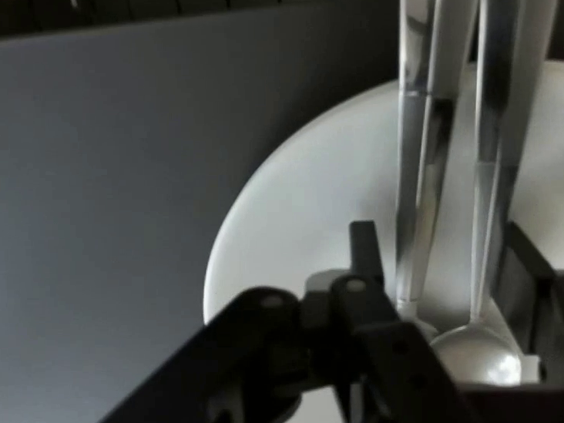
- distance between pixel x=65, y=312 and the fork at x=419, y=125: 15cm
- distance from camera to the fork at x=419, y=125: 13cm
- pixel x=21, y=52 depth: 16cm
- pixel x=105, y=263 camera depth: 20cm
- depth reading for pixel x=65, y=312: 22cm
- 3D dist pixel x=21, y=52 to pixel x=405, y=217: 12cm
